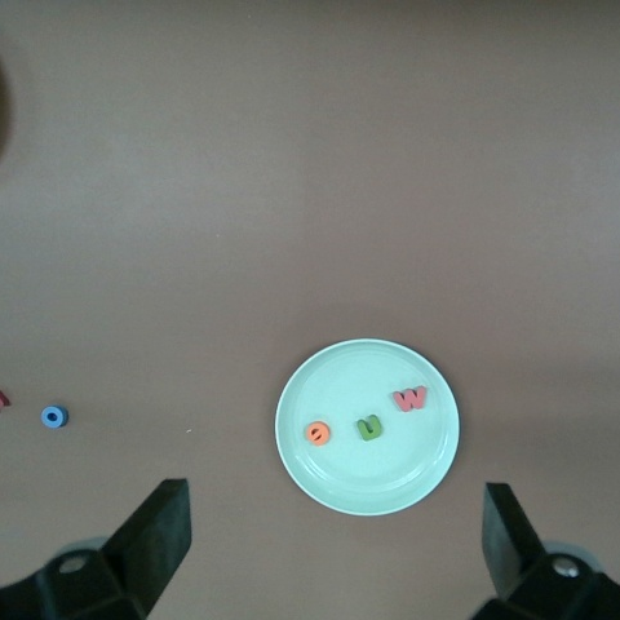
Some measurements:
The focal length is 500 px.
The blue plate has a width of 20cm.
